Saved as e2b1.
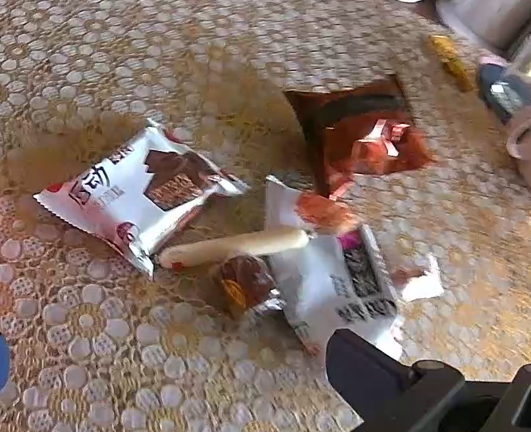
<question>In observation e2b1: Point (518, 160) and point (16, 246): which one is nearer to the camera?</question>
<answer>Closer: point (16, 246)</answer>
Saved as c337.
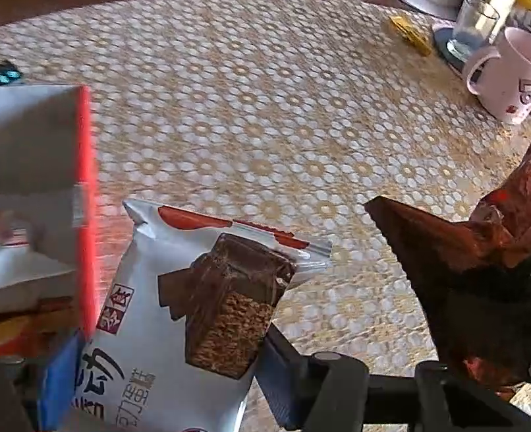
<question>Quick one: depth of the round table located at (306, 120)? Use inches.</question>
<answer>Looks like 18.9 inches.</answer>
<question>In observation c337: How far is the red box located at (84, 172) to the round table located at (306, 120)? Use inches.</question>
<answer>They're about 10.8 inches apart.</answer>
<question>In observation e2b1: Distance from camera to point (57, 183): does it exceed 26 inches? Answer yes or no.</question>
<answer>no</answer>
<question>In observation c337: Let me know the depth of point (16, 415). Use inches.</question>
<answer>About 2.8 inches from the camera.</answer>
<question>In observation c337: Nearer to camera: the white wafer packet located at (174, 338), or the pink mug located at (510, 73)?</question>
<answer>That would be the white wafer packet.</answer>
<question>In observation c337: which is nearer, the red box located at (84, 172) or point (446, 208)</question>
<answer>The closer one is the red box located at (84, 172).</answer>
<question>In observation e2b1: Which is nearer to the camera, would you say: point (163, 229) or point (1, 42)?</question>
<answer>I'd say point (163, 229).</answer>
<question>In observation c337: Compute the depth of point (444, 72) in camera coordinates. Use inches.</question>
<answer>Close to 23.7 inches.</answer>
